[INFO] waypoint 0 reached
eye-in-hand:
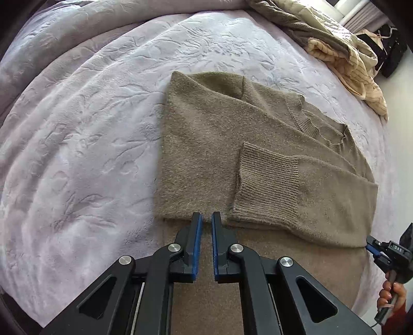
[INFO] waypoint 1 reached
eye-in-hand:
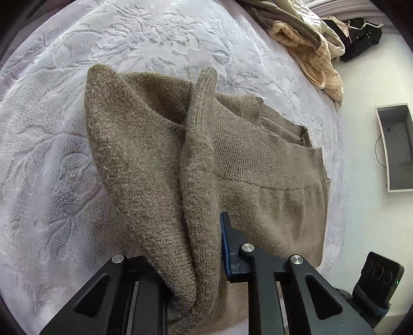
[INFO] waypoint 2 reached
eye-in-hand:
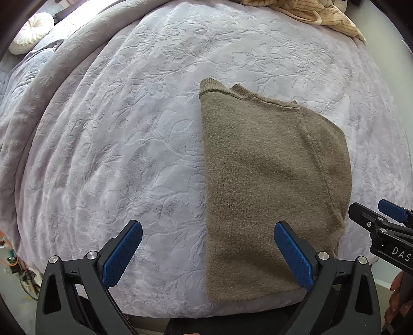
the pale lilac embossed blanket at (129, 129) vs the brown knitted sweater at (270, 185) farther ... the pale lilac embossed blanket
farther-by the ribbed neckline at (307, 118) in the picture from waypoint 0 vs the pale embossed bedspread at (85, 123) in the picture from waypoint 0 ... 7.0 centimetres
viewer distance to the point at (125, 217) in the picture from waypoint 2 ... 20.3 centimetres
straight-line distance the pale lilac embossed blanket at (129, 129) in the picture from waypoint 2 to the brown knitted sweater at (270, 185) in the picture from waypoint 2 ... 22.1 centimetres
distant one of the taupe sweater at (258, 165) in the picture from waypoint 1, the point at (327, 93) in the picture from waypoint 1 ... the point at (327, 93) in the picture from waypoint 1
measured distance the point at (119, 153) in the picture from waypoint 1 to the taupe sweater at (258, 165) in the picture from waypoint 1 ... 14.1 centimetres
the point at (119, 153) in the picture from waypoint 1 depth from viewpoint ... 7.0 centimetres
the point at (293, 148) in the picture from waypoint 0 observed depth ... 18.4 centimetres
